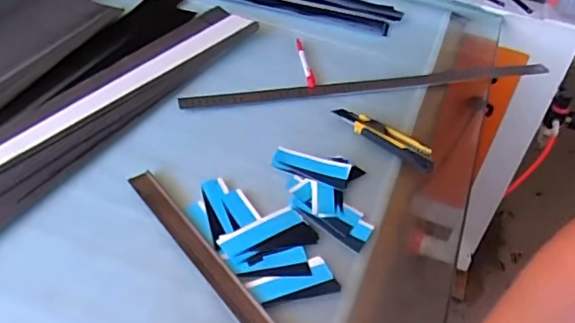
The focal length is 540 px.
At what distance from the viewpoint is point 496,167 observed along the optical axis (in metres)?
1.279

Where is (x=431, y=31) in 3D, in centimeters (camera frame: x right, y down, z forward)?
(29.2, -26.4, 107.9)

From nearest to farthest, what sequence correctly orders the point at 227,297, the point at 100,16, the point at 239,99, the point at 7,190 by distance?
the point at 227,297 → the point at 7,190 → the point at 239,99 → the point at 100,16

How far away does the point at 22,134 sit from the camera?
0.687m

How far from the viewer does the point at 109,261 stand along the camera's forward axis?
593mm

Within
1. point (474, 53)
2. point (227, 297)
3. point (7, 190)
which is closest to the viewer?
point (227, 297)

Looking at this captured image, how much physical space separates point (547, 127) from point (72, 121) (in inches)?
39.76

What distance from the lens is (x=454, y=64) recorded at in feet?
3.505

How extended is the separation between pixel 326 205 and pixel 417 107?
303 mm

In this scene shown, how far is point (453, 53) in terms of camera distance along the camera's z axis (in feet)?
3.527

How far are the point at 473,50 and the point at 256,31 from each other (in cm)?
46.1

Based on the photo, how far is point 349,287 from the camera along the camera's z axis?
57.5 centimetres

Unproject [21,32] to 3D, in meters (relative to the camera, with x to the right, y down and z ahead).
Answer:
(-0.409, -0.199, 0.840)

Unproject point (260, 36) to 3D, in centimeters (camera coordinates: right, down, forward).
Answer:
(-4.6, -21.4, 91.4)

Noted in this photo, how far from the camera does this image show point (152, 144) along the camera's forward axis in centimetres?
70.7

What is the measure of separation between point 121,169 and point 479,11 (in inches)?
31.78

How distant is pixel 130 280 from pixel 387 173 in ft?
1.118

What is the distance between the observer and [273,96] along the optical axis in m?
0.814

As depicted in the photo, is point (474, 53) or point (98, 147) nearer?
point (98, 147)

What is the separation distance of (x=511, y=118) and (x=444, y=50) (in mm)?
259

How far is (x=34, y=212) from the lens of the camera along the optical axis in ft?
2.032

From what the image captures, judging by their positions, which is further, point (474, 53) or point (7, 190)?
point (474, 53)

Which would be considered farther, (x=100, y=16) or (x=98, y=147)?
(x=100, y=16)
